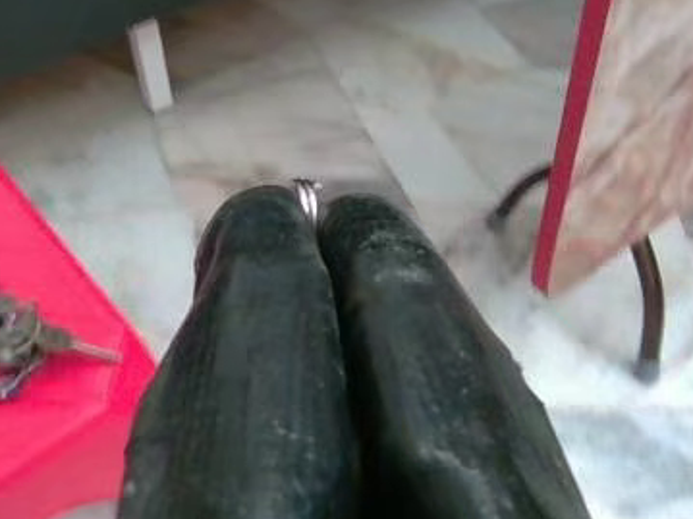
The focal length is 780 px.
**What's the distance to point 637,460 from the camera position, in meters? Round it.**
0.86

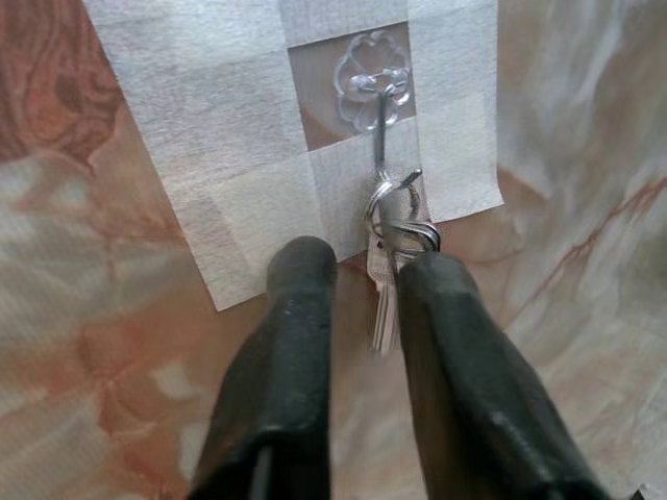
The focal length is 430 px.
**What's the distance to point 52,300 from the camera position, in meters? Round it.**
0.09

